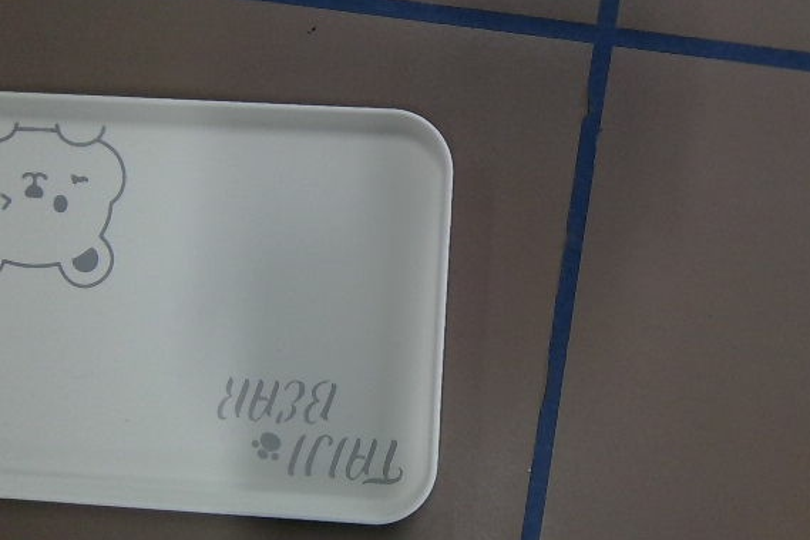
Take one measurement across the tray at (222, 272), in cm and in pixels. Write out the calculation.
Real size ≈ 22.5 cm
Edges: (209, 511), (227, 103)
Size in pixels = sqrt((227 - 209)^2 + (511 - 103)^2) = 408 px
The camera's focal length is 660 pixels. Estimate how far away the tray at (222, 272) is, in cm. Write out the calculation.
Distance from the camera = focal length * real size / size in pixels = 660 * 22.5 / 408 = 36.4 cm
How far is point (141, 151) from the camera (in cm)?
36.4
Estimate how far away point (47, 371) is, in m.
0.368
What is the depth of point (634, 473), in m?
0.362
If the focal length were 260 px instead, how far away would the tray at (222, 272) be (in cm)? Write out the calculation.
Distance from the camera = focal length * real size / size in pixels = 260 * 22.5 / 408 = 14.3 cm
